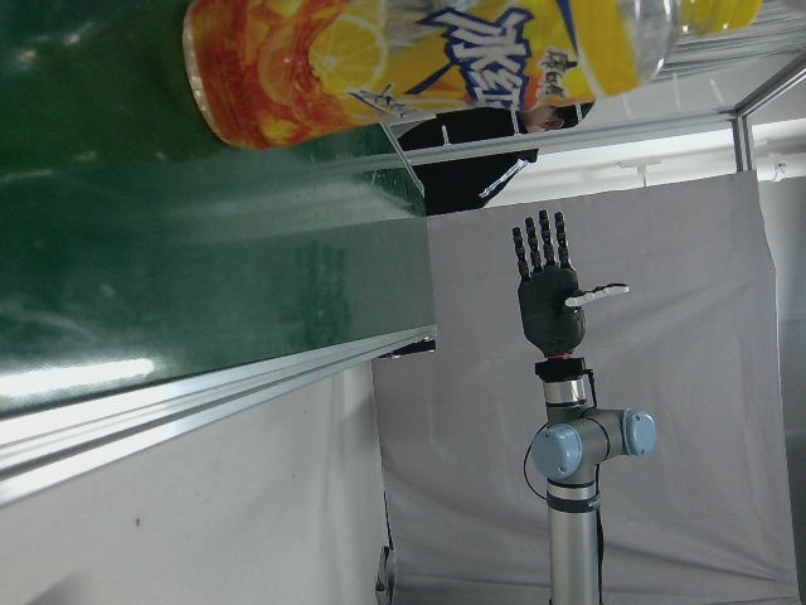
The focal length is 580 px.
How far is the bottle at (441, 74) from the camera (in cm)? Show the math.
Real span ≈ 18.3 cm
Endpoints: (188, 74), (655, 74)
Apparent span = 655 - 188 = 467 px
Distance from the camera = focal length * real span / apparent span = 580 * 18.3 / 467 = 22.7 cm
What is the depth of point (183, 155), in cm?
21.4
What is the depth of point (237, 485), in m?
0.67
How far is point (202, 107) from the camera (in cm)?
23.0
